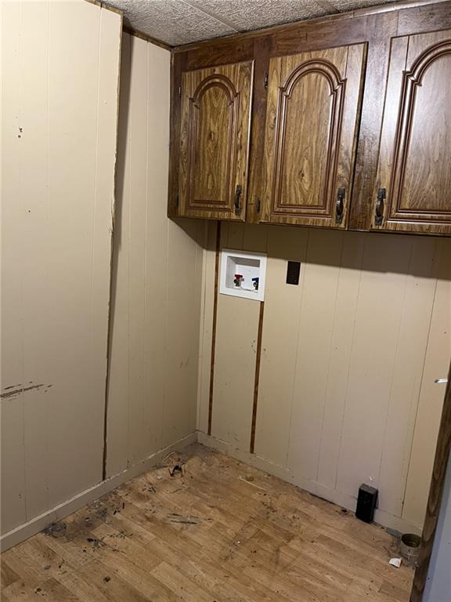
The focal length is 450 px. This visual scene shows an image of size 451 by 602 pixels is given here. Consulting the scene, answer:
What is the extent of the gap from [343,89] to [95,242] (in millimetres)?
1206

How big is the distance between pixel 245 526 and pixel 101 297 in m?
1.28

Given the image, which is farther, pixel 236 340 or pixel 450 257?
pixel 236 340

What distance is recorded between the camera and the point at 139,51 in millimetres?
2133

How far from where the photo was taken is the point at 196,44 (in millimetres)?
2180

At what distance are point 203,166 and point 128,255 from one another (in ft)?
1.88

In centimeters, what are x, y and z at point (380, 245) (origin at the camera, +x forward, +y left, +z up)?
(208, -71, 25)

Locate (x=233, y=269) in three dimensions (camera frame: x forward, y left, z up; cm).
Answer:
(266, -5, 19)

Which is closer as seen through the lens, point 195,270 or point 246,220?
point 246,220

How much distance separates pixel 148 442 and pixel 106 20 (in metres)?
2.08

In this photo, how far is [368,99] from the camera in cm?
174

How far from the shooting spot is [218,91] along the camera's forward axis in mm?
2129

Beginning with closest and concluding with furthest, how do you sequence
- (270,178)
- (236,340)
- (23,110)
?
(23,110) < (270,178) < (236,340)

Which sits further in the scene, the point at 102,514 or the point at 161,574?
the point at 102,514

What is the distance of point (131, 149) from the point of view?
2.19m

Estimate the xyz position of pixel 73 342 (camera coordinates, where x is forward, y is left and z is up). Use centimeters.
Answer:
(203, 68, -19)

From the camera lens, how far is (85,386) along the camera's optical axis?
213cm

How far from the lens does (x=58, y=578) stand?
1.79 m

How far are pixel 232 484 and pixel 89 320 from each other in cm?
120

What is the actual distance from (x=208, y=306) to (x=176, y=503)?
43.5 inches

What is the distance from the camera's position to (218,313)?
2715mm

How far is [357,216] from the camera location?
182 cm

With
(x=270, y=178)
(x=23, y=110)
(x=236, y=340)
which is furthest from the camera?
(x=236, y=340)
